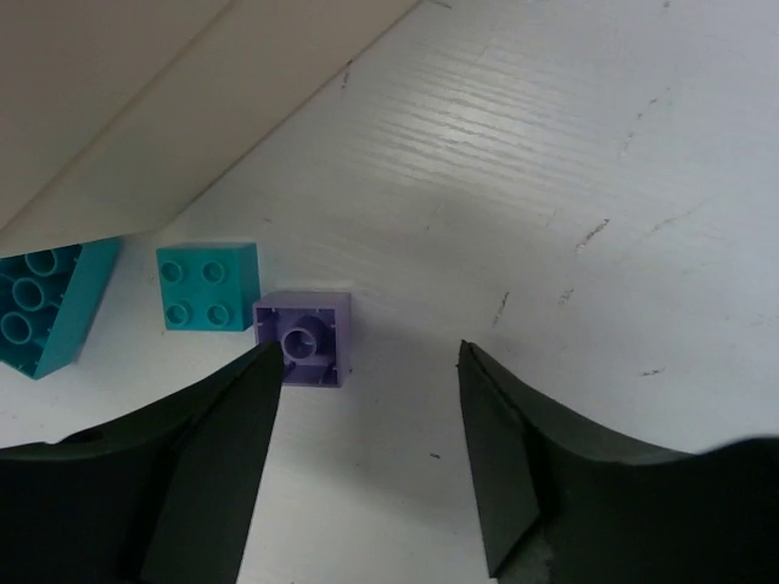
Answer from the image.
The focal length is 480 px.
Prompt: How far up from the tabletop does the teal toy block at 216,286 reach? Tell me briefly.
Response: I'd say 0.9 inches.

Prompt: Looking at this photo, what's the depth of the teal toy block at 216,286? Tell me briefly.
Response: Its depth is about 6.9 inches.

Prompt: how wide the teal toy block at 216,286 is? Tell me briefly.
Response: roughly 1.4 inches

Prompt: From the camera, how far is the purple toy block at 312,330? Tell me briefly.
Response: The camera is 6.7 inches from the purple toy block at 312,330.

